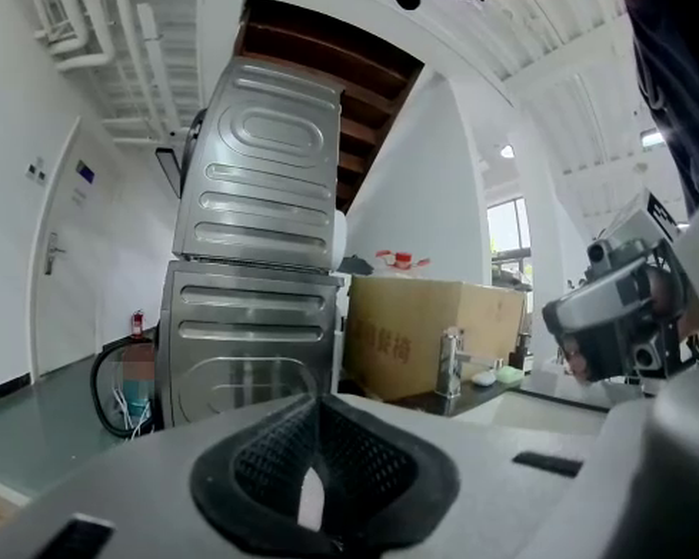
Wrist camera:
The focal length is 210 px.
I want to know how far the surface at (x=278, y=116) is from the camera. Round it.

63 centimeters

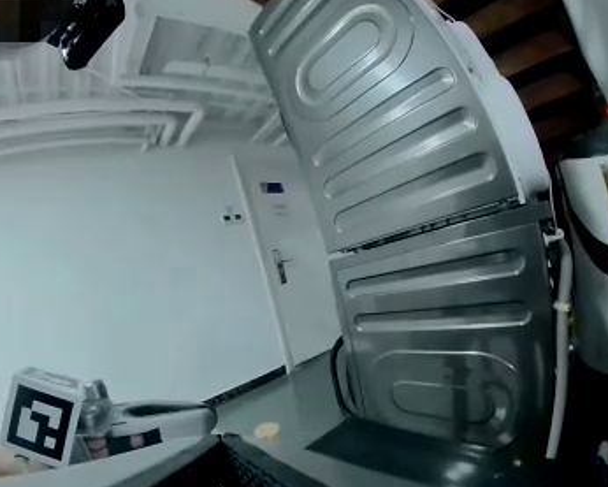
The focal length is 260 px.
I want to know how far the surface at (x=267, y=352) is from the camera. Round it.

220 centimeters

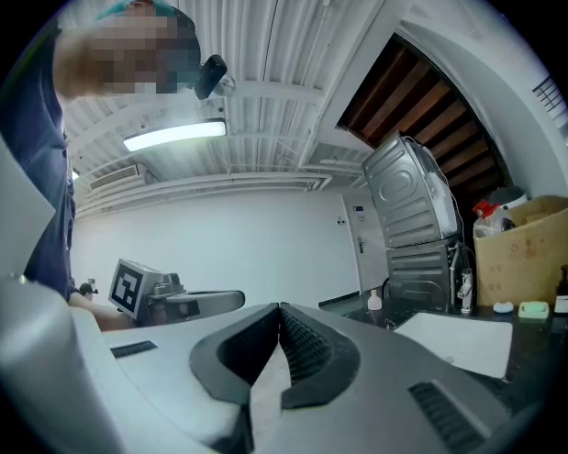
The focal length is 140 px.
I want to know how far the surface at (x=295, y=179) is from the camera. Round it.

239 centimeters

